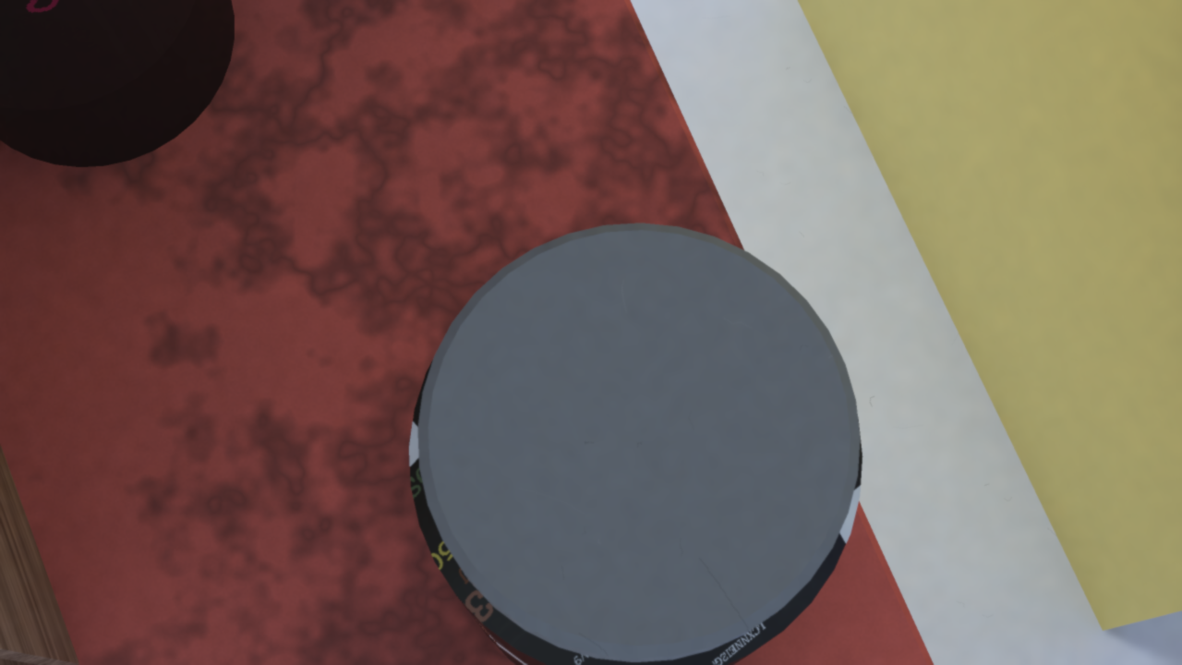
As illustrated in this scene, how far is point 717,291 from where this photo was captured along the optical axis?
29.4 cm

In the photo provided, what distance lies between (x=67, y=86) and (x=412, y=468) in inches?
5.88

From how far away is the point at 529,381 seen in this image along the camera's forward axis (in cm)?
29.0

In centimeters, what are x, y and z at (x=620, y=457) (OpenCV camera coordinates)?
(0.5, 2.2, 28.7)

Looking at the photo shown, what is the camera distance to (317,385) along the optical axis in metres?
0.43

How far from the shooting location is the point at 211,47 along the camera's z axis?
43.0cm

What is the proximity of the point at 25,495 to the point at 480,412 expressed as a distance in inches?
7.12

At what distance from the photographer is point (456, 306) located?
43.1 cm

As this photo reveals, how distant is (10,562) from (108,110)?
0.11m

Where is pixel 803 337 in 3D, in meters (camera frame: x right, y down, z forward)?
(0.037, 0.001, 0.292)

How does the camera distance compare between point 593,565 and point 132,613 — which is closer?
point 593,565

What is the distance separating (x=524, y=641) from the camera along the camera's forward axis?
297mm

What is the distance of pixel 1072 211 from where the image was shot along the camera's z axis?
102.0 cm

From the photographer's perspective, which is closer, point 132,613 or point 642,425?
point 642,425

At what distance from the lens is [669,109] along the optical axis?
0.45m

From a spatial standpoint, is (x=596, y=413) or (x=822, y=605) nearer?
(x=596, y=413)

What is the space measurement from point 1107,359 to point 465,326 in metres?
0.84

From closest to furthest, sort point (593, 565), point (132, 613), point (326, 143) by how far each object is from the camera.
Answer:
point (593, 565)
point (132, 613)
point (326, 143)

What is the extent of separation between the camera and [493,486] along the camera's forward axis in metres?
0.28

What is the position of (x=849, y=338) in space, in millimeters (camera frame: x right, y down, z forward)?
(205, 5, 1322)

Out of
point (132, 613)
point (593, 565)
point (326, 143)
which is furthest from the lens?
point (326, 143)

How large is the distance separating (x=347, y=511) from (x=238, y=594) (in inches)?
1.32

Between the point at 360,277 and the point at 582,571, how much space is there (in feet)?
0.56
